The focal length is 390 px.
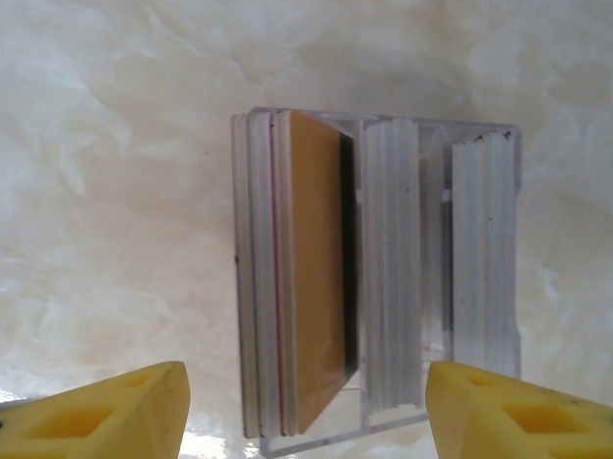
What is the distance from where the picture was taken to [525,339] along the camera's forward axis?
0.648 feet

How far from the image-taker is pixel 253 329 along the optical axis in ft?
0.319

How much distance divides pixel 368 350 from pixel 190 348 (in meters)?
0.091

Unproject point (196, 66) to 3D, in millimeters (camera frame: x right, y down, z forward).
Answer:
(-47, -70, 166)

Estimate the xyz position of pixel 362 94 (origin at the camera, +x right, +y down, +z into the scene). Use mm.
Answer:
(26, -62, 178)

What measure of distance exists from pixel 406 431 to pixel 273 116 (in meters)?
0.168

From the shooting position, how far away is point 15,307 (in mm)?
158

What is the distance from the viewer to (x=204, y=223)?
0.555 feet

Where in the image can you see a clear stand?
(434, 240)

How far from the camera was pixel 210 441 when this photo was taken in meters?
0.173

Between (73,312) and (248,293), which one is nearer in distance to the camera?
(248,293)

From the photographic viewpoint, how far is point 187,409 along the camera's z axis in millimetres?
93

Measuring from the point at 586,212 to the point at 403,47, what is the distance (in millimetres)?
128

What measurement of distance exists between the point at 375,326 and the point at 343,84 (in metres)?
0.114

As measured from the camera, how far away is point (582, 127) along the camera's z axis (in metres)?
0.198

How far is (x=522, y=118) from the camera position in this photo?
192 mm

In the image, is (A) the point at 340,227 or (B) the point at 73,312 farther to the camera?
(B) the point at 73,312

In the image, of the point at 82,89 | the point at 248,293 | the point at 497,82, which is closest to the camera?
the point at 248,293
